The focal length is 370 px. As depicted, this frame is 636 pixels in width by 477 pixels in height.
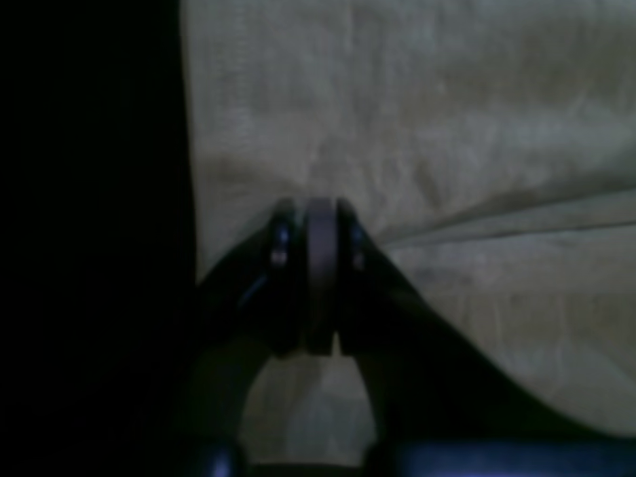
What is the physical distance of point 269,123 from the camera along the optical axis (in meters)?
0.12

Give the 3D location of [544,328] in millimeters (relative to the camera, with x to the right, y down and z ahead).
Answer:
(81, 32, 132)

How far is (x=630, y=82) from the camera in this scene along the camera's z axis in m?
0.12

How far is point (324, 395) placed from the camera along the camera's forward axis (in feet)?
0.43

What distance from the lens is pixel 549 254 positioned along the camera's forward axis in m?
0.13

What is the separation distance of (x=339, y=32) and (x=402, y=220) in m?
0.06

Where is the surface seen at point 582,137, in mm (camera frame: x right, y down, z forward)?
(89, -34, 125)

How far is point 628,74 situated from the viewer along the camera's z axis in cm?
12.5

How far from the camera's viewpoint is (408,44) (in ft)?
0.39

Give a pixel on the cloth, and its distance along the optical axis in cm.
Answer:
(480, 129), 12.4 cm

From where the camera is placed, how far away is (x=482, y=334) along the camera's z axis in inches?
5.15

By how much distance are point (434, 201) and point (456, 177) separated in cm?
1.1

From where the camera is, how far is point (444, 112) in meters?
0.12

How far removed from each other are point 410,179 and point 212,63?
0.244 feet

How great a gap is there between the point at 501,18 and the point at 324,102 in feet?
0.21
